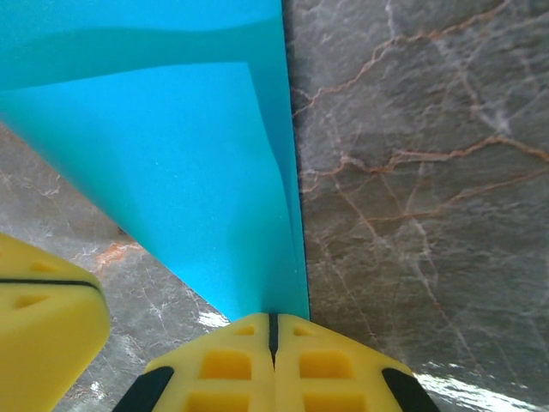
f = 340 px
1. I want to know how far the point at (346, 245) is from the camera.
74 mm.
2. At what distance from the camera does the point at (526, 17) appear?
47 mm.
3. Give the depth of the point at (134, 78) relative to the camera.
79 mm.
